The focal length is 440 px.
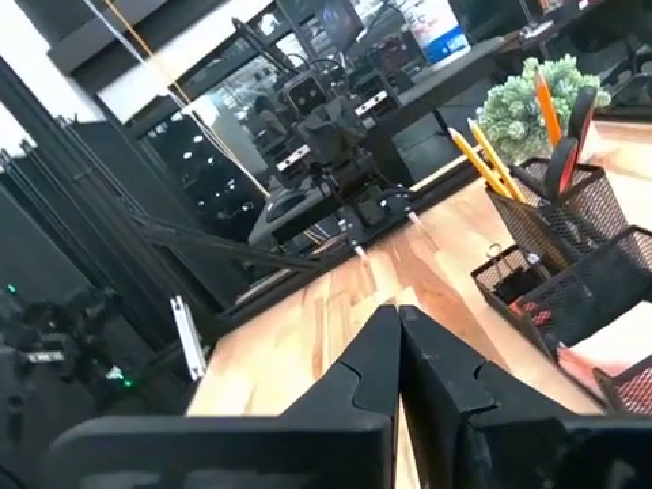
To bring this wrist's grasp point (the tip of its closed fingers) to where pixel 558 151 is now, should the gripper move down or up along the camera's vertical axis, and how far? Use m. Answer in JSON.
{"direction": "up", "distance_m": 0.076}

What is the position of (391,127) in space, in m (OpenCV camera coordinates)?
(0.164, -0.290, 1.077)

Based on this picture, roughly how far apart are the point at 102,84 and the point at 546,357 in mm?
3692

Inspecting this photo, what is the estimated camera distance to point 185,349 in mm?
738

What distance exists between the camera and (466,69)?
104.0cm

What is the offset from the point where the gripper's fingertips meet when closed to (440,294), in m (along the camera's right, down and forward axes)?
(0.105, 0.035, 0.361)

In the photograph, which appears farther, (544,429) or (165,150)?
(165,150)

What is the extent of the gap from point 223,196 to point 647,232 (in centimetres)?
332.5

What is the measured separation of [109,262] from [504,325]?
259.6cm

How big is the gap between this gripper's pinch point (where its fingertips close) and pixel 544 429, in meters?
0.070

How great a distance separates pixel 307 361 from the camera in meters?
0.519

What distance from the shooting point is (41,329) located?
73.3 centimetres

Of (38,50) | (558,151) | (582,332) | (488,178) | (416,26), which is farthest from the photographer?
(38,50)

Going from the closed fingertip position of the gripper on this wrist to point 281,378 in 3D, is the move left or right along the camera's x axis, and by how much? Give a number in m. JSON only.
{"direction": "left", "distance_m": 0.070}

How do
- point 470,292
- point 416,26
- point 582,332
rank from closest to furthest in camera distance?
point 582,332, point 470,292, point 416,26

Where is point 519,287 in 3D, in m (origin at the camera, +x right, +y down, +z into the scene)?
(0.179, 0.039, 0.392)

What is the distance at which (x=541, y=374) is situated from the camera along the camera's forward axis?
0.301 metres

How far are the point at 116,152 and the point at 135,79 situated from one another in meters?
0.824

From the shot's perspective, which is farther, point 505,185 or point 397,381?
point 505,185

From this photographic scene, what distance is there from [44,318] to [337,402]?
84.4 centimetres

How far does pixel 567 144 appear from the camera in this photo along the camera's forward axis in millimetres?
258

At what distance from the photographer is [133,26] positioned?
10.631 ft

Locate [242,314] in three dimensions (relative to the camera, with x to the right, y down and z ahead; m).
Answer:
(-0.141, 0.120, 0.769)

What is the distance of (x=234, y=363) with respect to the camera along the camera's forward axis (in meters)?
0.645

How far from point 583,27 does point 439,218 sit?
9.943 feet

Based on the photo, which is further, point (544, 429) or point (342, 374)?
point (342, 374)

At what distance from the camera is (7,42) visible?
2950mm
